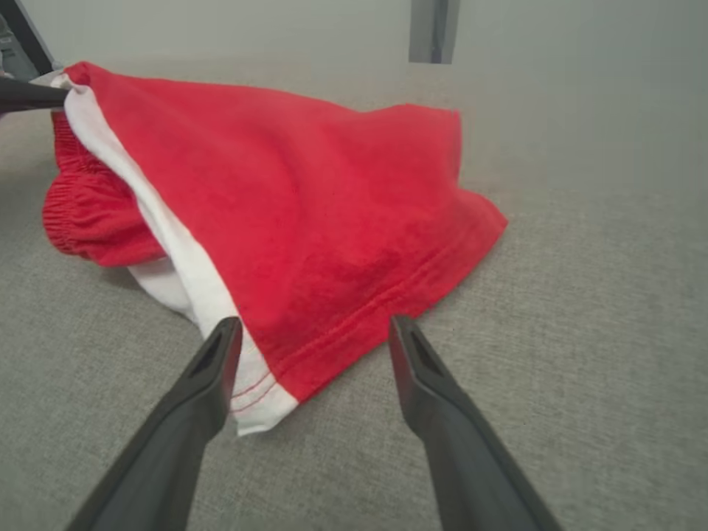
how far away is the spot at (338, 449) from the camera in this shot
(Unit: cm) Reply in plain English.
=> I'd estimate 13.2cm.
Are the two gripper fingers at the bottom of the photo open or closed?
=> They are open
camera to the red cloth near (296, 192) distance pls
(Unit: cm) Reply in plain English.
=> 16.8cm.
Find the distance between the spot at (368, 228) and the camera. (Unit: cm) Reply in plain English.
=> It's 15.0cm away.
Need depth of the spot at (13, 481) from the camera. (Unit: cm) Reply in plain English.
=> Estimated at 12.8cm.
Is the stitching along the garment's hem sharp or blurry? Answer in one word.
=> Sharp
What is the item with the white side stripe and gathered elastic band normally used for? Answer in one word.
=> Wearing
